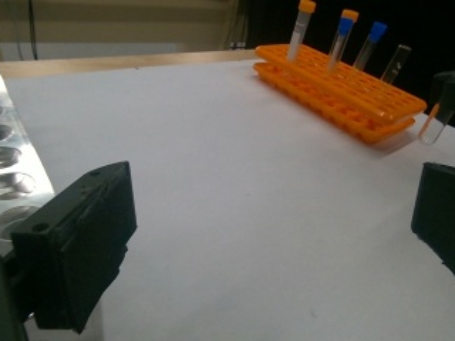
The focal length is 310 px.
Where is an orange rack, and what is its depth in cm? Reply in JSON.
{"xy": [368, 107], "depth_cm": 37.8}
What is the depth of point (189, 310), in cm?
18.1
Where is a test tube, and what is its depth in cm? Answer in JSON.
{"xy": [349, 16], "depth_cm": 40.5}
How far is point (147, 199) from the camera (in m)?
0.245
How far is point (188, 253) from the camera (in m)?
0.213
